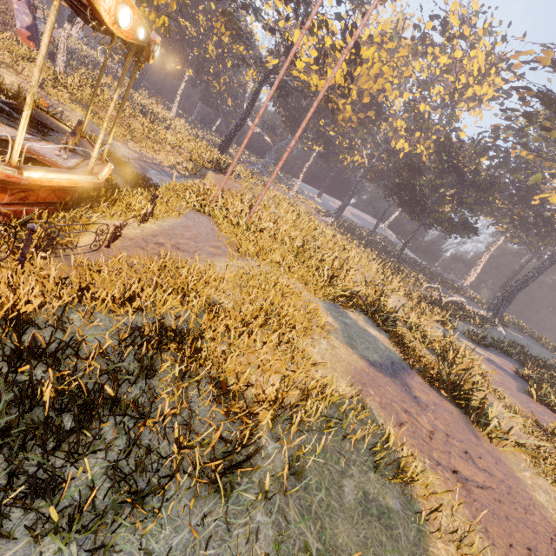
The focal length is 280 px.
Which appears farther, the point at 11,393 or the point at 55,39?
the point at 55,39

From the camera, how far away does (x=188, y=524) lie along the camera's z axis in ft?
8.70

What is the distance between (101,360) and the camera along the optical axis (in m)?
3.98

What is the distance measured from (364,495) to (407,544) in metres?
0.67

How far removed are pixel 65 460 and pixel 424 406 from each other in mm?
7624

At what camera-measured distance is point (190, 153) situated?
2489 centimetres

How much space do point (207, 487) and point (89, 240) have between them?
259 inches

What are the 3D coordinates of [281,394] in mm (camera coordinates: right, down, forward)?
(49, 1867, 4441)

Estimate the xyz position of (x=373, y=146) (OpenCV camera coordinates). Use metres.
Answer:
(18.69, -25.62, 54.12)

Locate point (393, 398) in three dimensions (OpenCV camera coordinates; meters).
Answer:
(2.78, 2.88, 6.66)

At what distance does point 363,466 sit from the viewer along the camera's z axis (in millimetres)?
4172

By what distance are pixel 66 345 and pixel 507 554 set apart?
7.39m

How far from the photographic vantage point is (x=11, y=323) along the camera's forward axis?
3.90 metres

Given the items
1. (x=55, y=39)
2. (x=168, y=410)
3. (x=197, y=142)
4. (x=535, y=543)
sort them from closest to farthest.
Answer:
(x=168, y=410), (x=535, y=543), (x=197, y=142), (x=55, y=39)

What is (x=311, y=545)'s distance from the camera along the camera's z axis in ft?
9.45

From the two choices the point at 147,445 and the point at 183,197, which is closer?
the point at 147,445

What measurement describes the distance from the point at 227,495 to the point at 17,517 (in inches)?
68.9

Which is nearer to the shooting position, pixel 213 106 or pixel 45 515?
pixel 45 515

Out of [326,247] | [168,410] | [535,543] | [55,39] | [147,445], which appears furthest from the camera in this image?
[55,39]

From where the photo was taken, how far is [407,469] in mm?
4680

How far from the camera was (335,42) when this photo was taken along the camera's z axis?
27.1 meters

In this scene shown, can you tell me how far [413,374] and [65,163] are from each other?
38.2ft

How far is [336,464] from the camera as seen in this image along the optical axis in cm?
393
